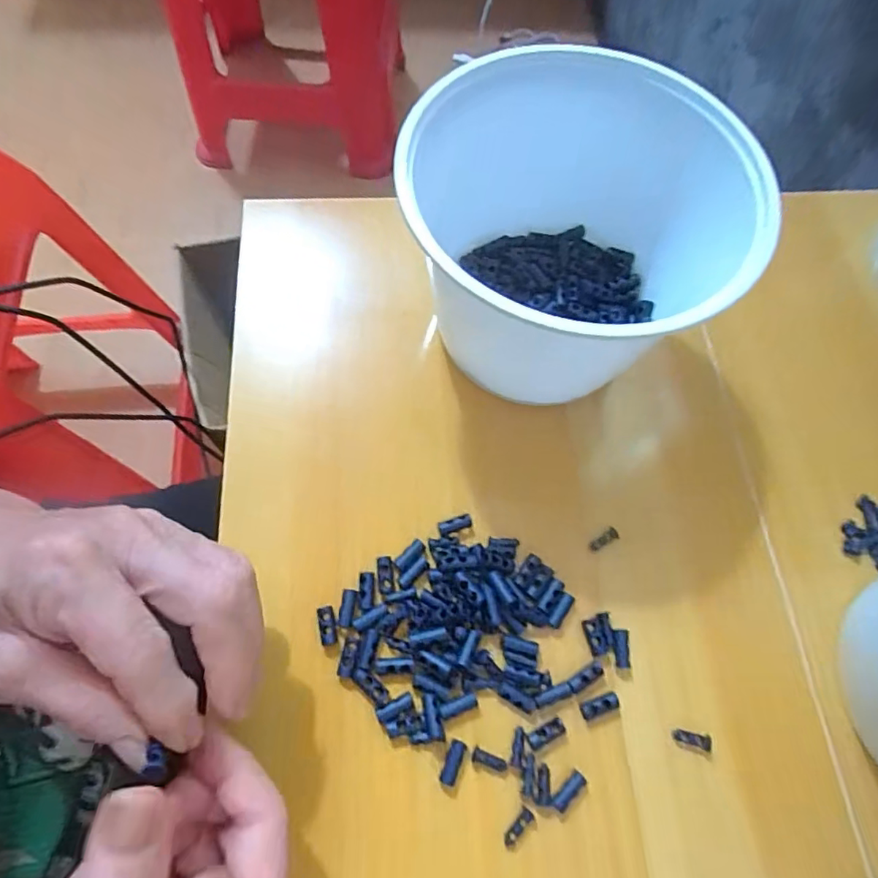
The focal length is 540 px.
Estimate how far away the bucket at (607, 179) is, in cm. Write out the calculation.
Endpoints: (395, 194), (781, 194)
Actual size ≈ 20.6 cm
Apparent size = 781 - 395 = 386 px
Depth = focal length * actual size / apparent size = 540 * 20.6 / 386 = 28.8 cm
